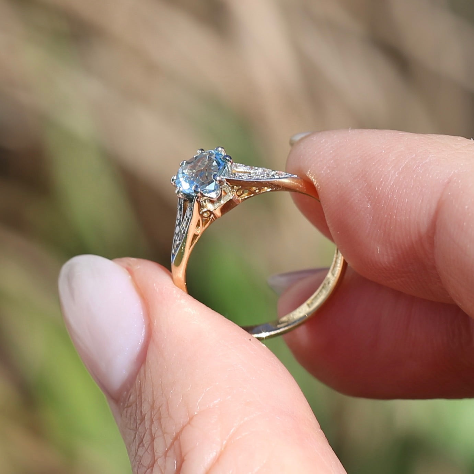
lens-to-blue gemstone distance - 8 cm
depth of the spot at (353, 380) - 10 cm
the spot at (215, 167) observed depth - 8 cm
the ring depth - 8 cm
